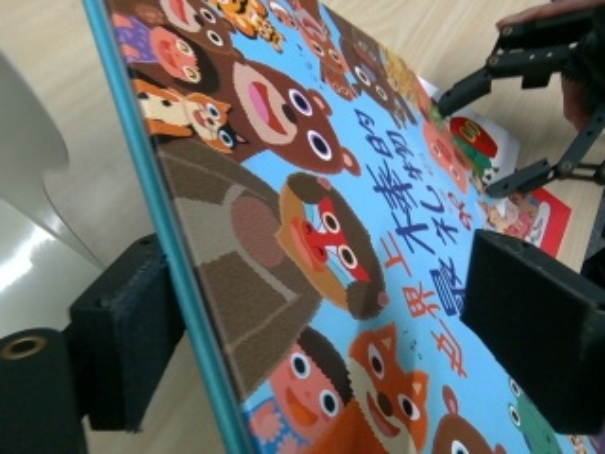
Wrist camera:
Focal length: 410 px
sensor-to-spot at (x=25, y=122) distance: 0.106 m.
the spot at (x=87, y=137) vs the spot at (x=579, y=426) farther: The spot at (x=87, y=137).
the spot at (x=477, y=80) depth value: 0.288 m.
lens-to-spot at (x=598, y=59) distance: 0.253 m.
